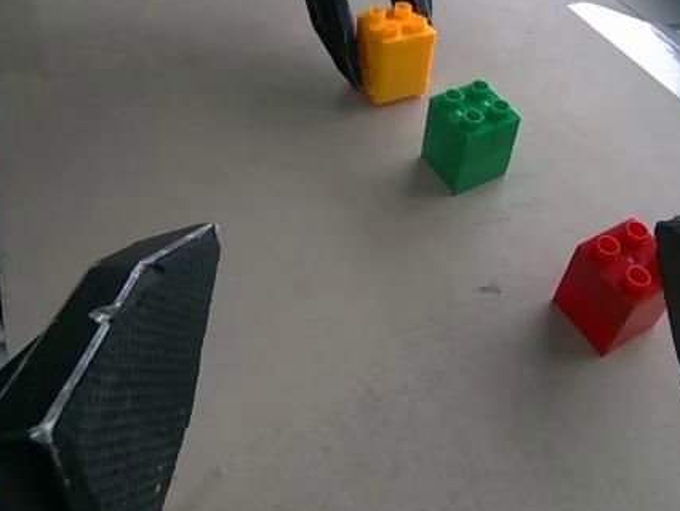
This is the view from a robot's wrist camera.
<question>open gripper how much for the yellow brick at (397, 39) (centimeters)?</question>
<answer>3.5 centimeters</answer>
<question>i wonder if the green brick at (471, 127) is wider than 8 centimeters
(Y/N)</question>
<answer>N</answer>
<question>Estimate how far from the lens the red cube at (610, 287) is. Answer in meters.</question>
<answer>0.219 meters</answer>
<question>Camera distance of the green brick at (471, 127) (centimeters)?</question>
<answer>26.4 centimeters</answer>
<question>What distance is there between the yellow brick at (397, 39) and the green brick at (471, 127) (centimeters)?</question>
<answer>6.2 centimeters</answer>
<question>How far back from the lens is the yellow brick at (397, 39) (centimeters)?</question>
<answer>29.7 centimeters</answer>
